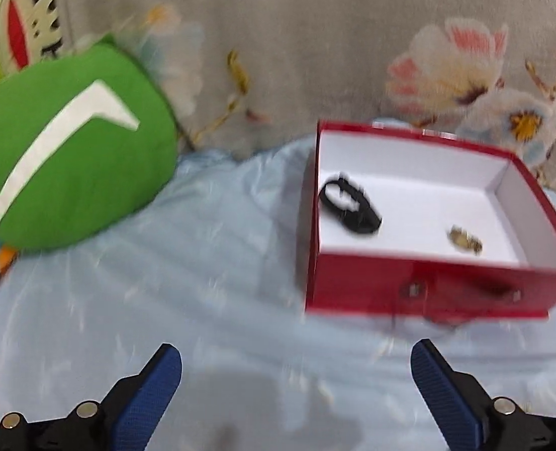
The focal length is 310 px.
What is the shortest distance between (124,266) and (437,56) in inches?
19.63

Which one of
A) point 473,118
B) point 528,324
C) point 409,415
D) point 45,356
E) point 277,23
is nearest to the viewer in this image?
point 409,415

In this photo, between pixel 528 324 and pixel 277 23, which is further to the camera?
pixel 277 23

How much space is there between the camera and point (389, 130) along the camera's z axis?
40.9cm

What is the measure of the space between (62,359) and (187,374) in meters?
0.141

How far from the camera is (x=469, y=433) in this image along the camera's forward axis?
0.056m

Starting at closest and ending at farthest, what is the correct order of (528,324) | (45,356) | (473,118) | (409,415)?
(409,415) → (45,356) → (528,324) → (473,118)

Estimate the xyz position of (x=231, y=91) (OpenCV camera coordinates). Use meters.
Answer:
(-0.072, -0.206, 0.439)

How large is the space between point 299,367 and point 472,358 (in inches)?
7.08

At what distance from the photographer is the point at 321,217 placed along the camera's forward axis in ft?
1.298

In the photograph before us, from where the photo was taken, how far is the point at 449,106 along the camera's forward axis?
40.5cm

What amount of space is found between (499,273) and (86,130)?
509 millimetres

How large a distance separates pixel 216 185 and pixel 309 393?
11.70 inches

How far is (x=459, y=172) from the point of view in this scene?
0.431 meters

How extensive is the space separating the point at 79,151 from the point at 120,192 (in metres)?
0.087

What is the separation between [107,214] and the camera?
1.287ft

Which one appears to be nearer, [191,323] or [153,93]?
[191,323]

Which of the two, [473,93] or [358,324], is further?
[473,93]

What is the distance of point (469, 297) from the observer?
0.863 ft

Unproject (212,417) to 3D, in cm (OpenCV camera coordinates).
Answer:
(-5.5, 15.4, 21.3)

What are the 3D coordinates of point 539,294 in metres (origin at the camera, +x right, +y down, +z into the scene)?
(0.291, 0.068, 0.247)

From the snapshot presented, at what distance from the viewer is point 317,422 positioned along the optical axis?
211mm

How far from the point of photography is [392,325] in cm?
28.6
